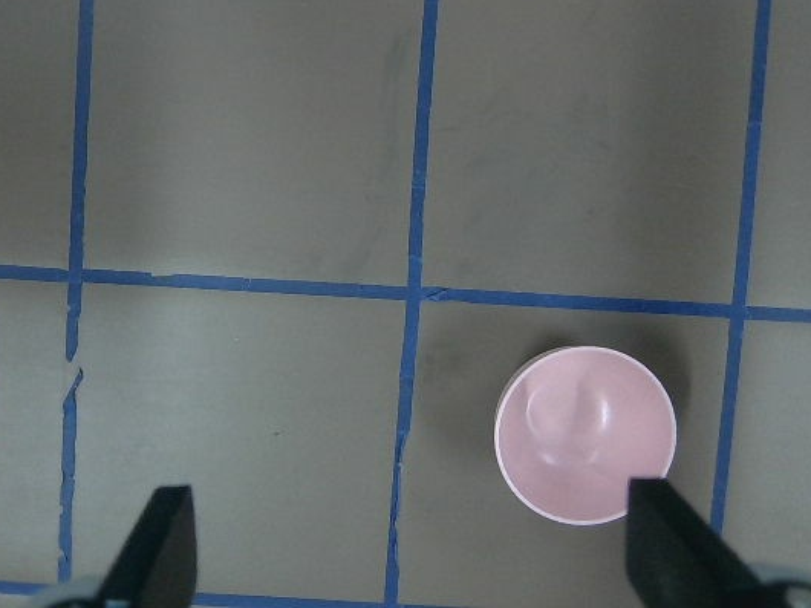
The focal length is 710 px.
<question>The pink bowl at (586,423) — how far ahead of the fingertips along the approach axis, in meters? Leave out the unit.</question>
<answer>0.349</answer>
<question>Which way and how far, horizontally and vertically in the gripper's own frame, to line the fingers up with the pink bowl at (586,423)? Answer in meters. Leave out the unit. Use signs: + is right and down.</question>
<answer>+0.155, +0.110</answer>
